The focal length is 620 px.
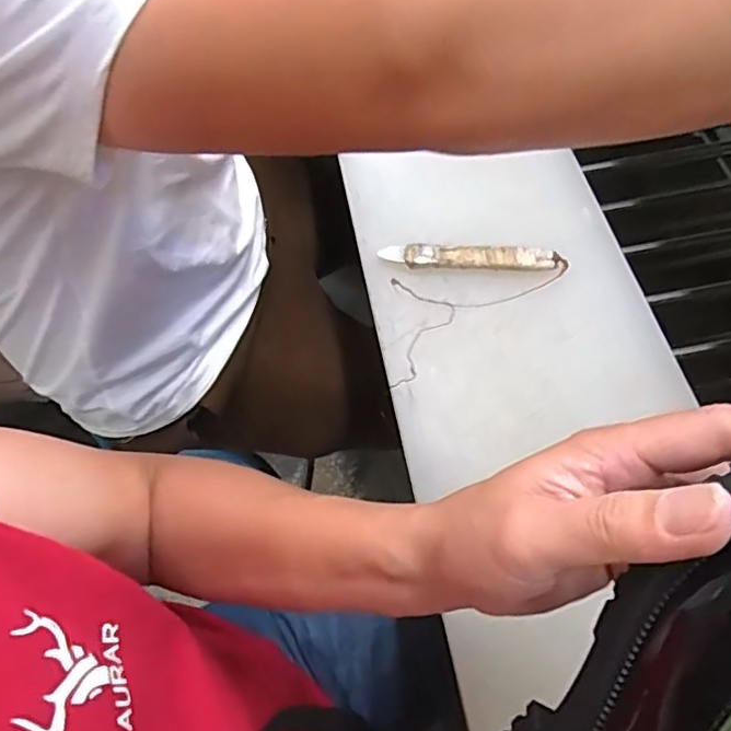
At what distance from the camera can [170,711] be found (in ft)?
1.049

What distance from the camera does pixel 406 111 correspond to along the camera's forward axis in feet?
0.862

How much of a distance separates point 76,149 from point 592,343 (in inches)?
16.70

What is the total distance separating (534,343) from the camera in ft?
1.800

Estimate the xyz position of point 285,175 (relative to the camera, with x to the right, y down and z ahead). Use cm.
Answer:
(-10.4, -24.8, 80.7)

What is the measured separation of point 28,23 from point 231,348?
1.387ft

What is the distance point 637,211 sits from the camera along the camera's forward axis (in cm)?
67.3

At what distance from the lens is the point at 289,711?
44.2cm

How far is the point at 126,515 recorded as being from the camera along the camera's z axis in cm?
36.0

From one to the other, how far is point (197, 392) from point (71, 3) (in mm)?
439

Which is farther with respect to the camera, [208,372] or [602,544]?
[208,372]

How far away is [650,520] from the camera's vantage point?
18.8 cm

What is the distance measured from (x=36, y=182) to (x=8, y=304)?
16.9 centimetres

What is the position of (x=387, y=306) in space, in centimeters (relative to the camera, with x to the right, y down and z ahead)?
(2.1, -5.4, 56.8)

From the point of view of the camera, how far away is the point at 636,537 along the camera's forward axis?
0.191 meters

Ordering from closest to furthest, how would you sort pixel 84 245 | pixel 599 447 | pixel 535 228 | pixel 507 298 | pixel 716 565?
pixel 716 565
pixel 599 447
pixel 84 245
pixel 507 298
pixel 535 228

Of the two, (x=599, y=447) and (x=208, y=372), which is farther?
(x=208, y=372)

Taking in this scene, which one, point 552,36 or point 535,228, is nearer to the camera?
point 552,36

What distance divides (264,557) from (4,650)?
130 mm

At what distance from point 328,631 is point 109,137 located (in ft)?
1.471

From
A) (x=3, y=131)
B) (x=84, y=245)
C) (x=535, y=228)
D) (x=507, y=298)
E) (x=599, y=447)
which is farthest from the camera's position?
(x=535, y=228)

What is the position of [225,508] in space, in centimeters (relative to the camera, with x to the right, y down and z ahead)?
(-8.0, 8.2, 36.3)

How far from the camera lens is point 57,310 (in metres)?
0.572
